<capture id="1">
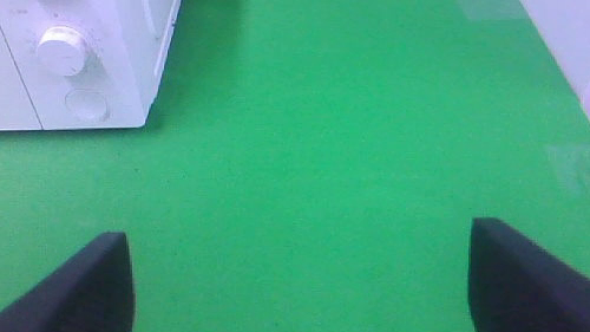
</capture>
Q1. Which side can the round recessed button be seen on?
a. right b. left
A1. b.

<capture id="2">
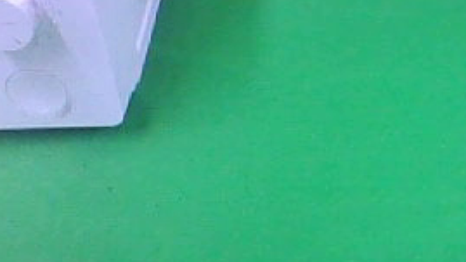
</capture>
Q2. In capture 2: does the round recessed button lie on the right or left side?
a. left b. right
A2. a.

